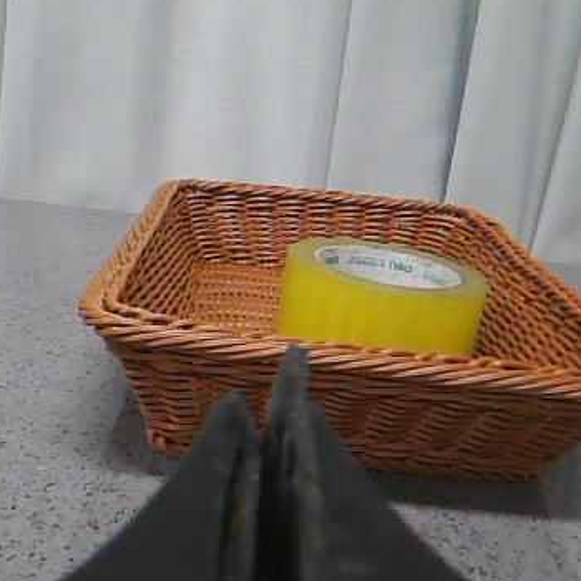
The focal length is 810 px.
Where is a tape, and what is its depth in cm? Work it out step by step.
Location: (380, 294)
Opposite edges: (283, 285), (483, 305)
Size in pixels = √((483 - 283)² + (305 - 285)²) = 201 px
Physical size ≈ 10.4 cm
Depth = focal length · physical size / size in pixels = 810 · 10.4 / 201 = 41.9 cm
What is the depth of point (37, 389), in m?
0.40
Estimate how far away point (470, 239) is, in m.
0.58
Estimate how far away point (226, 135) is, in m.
0.78
